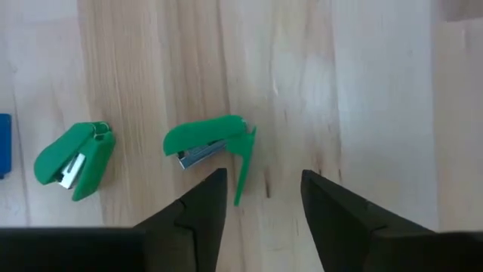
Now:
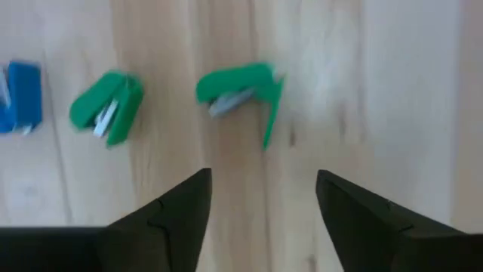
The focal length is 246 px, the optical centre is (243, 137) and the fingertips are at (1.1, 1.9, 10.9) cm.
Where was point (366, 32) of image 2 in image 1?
[340, 77]
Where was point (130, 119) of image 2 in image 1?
[101, 169]
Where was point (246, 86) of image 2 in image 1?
[218, 137]
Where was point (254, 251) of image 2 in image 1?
out of view
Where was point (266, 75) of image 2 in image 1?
[239, 126]
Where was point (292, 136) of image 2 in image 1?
[268, 189]
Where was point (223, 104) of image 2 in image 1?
[194, 156]
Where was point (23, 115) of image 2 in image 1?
out of view
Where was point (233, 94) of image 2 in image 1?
[205, 145]
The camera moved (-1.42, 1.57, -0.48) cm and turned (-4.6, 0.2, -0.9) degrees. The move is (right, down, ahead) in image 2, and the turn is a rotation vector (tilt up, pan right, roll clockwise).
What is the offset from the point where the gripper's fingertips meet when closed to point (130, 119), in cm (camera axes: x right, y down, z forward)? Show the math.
Match in image 1: (101, 169)
Lens distortion: small
With the camera's turn undone = (101, 169) rotated by (4.6, -0.2, 0.9) degrees = (100, 147)
Shift in x = 100 - 130 = -30 px
Pixels from centre = 100 - 243 = -143 px
Depth = (focal length * move right - pixels from centre * move ahead) / shift = (246 * (-1.42) - (-143) * (-0.48)) / (-30) = (-349.32 - 68.64) / (-30) = -417.96 / (-30) = 13.9 cm
Right of the camera = (x - centre x) * depth / focal length = (130 - 243) * 13.9 / 246 = -6.4 cm
Down from the camera = (y - centre y) * depth / focal length = (119 - 137) * 13.9 / 246 = -1.0 cm
Offset = (right, down, depth) - fingertips = (-6.4, -1.0, 13.9) - (1.1, 1.9, 10.9) = (-7.5, -2.9, 3.0) cm
Between the fingers? no
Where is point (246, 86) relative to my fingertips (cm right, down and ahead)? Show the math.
Match in image 1: (218, 137)
Lens distortion: small
With the camera's turn undone = (218, 137) rotated by (4.6, -0.2, 0.9) degrees = (217, 117)
Shift in y = 117 - 86 = 31 px
Pixels from centre = 117 - 137 = -20 px
Depth = (focal length * move down - pixels from centre * move ahead) / shift = (246 * 1.57 - (-20) * (-0.48)) / 31 = (386.22 - 9.6) / 31 = 376.62 / 31 = 12.1 cm
Right of the camera = (x - centre x) * depth / focal length = (246 - 243) * 12.1 / 246 = 0.1 cm
Down from the camera = (y - centre y) * depth / focal length = (86 - 137) * 12.1 / 246 = -2.5 cm
Offset = (right, down, depth) - fingertips = (0.1, -2.5, 12.1) - (1.1, 1.9, 10.9) = (-1.0, -4.4, 1.2) cm
Between the fingers? no
